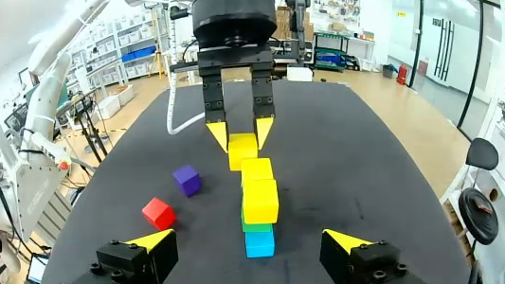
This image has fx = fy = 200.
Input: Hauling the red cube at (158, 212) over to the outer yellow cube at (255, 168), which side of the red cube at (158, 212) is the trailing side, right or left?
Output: left
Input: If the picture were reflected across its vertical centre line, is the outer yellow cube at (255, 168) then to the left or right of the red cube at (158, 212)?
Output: left
